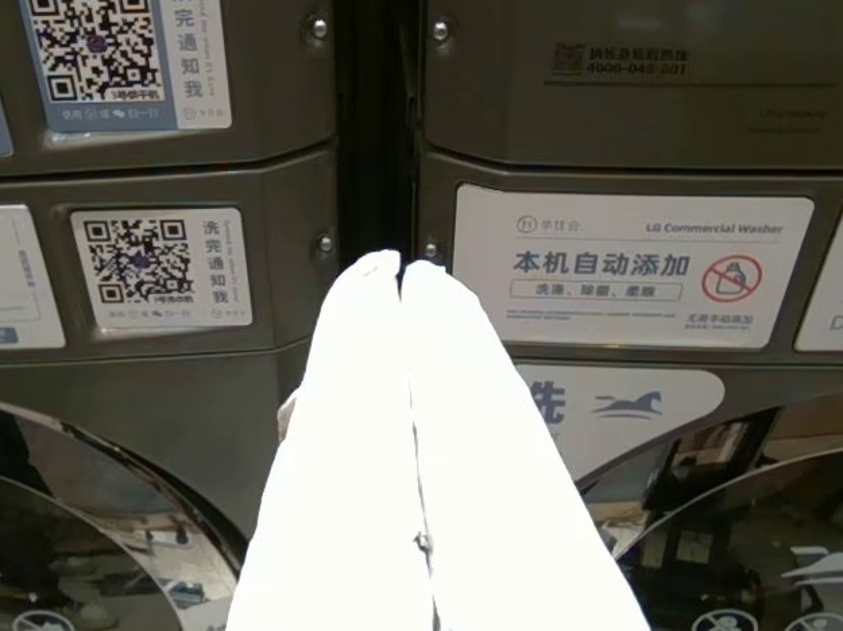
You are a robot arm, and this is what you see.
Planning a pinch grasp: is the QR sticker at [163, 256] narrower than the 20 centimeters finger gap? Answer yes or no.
Yes
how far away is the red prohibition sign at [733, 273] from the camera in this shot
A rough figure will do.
52 centimeters
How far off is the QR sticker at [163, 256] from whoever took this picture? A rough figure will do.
55 centimeters
